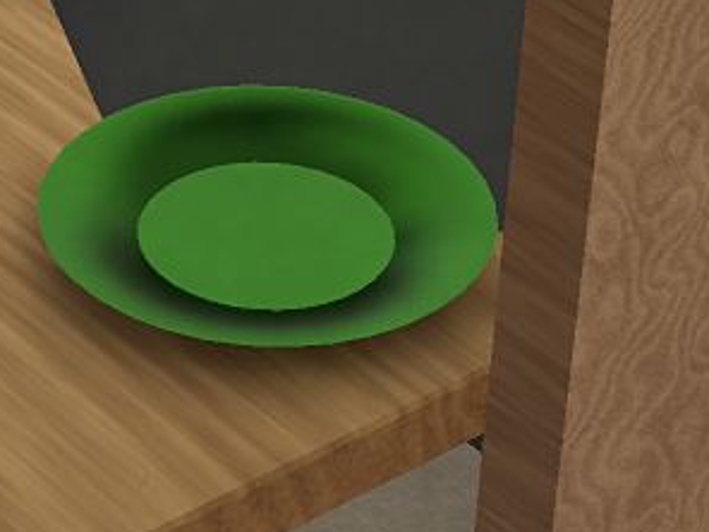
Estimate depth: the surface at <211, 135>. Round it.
1.20 m
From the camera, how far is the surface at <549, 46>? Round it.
0.58 m
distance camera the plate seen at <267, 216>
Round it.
1.17 m
